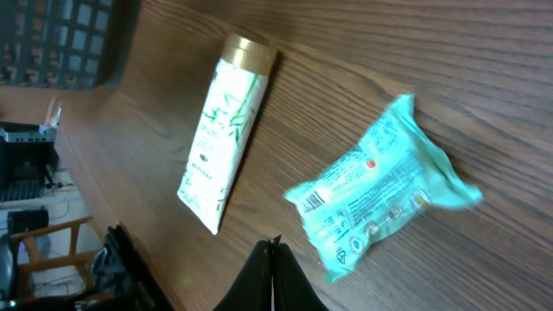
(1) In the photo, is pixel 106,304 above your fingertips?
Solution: no
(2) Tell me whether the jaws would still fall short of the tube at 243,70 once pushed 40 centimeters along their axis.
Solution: no
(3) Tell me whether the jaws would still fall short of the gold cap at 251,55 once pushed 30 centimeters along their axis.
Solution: no
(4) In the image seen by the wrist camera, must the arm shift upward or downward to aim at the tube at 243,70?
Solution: up
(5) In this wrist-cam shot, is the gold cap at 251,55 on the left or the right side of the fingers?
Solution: left
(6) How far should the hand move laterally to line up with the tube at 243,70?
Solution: left 2.8 centimeters
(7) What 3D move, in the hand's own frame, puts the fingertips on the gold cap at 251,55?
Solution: left 2.1 centimeters, up 4.8 centimeters, forward 18.2 centimeters
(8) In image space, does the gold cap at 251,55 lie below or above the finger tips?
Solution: above
